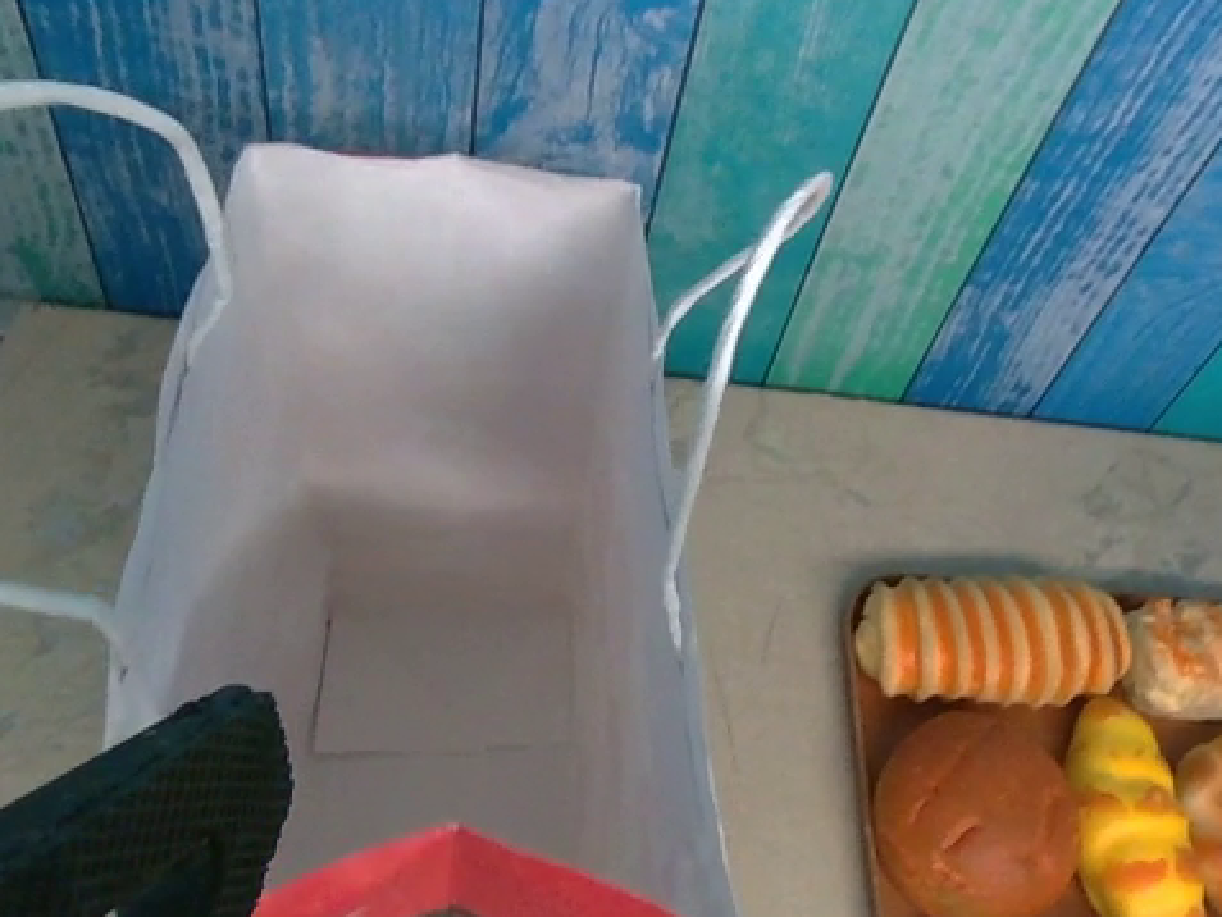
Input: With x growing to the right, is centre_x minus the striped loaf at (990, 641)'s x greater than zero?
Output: no
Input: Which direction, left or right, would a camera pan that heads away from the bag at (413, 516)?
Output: right
